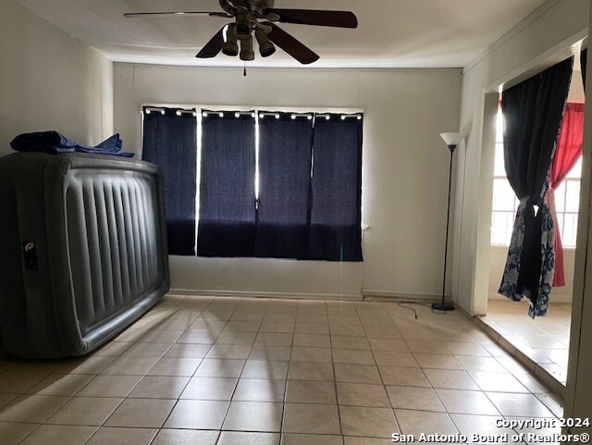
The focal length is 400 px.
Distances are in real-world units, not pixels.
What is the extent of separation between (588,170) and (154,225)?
3.67 metres

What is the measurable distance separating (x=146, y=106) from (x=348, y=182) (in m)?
2.43

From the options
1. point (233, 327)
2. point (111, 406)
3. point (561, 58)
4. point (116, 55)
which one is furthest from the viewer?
point (116, 55)

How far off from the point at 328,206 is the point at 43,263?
2.81m

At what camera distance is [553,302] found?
4.60 m

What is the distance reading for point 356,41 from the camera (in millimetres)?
3686

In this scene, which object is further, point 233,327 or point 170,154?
point 170,154

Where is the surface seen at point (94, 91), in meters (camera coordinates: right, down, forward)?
(-2.11, -1.38, 4.20)

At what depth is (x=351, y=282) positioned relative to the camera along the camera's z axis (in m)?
4.62

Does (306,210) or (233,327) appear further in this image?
(306,210)

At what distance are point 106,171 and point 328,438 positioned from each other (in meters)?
2.54

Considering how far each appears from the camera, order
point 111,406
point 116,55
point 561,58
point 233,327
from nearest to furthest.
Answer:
point 111,406 → point 561,58 → point 233,327 → point 116,55

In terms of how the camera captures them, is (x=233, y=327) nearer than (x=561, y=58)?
No

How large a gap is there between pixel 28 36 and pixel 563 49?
3964mm

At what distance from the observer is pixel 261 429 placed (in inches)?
82.3

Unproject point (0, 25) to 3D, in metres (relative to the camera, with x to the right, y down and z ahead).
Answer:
(-2.14, -1.43, 2.89)

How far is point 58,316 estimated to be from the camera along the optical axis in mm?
2633

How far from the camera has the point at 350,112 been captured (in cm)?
450

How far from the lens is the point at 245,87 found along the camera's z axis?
4.57m

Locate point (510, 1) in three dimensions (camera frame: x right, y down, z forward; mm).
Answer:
(1523, -1572, 2844)

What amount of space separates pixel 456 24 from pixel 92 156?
306cm

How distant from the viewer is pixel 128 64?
180 inches

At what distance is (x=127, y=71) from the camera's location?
4.58 metres
